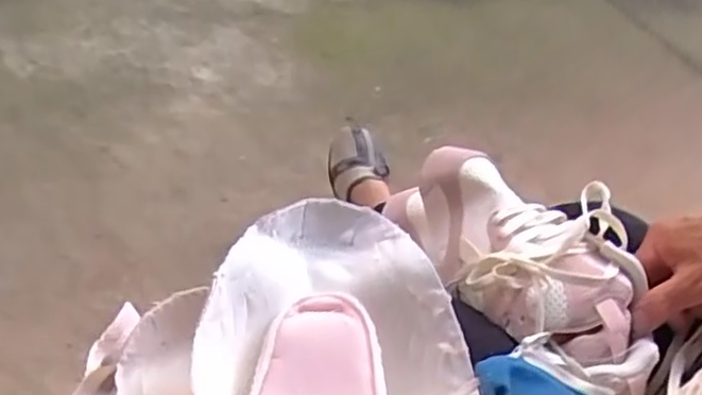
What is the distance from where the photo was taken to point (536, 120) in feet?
4.597

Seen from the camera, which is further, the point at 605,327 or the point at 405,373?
the point at 605,327

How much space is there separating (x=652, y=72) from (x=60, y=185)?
1297mm

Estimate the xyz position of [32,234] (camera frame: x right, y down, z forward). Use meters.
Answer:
(-0.471, 0.054, 1.045)

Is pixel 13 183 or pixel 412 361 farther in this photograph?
pixel 13 183

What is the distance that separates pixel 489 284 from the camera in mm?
499

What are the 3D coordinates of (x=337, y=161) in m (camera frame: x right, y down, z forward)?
(-0.020, -0.052, 1.027)

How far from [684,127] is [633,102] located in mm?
119

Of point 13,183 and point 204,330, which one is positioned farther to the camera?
point 13,183

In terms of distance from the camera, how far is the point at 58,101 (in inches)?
51.81

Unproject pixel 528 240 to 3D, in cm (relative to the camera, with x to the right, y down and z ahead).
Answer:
(13.1, 3.2, 51.7)

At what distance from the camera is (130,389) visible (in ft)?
1.360

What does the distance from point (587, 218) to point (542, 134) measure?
0.892 meters

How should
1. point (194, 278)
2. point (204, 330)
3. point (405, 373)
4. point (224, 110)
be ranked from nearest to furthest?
point (204, 330) → point (405, 373) → point (194, 278) → point (224, 110)

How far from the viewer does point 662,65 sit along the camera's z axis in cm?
165.6

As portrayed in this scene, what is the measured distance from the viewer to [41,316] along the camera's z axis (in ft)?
3.007

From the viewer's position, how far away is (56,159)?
3.959 feet

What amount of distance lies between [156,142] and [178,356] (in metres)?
0.876

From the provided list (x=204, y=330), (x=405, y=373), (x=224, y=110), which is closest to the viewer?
(x=204, y=330)

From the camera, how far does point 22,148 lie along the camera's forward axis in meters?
1.204

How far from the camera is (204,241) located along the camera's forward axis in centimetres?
107.3

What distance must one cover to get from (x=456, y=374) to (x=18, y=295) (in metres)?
0.715

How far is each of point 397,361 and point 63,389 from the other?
1.787 feet
